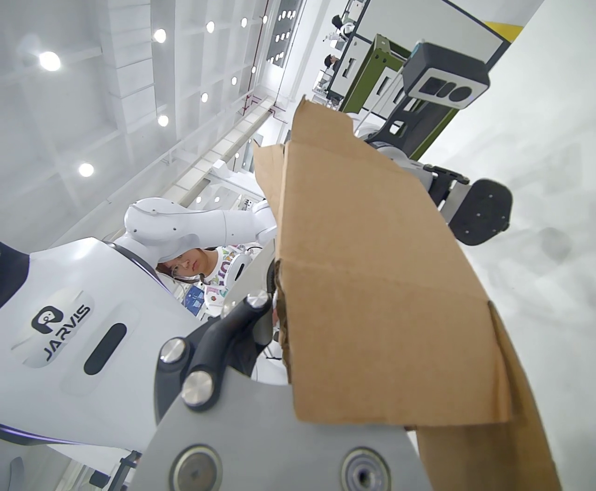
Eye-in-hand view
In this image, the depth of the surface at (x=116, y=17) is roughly 291 centimeters.
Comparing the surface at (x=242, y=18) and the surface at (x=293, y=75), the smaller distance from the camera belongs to the surface at (x=242, y=18).
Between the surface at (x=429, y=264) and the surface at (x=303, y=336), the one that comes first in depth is the surface at (x=303, y=336).
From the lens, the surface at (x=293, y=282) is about 7 centimeters away.
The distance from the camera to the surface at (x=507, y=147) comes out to 27 centimeters.
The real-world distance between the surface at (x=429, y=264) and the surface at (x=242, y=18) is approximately 635 centimeters.
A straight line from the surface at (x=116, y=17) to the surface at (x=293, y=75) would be 358 centimeters long.
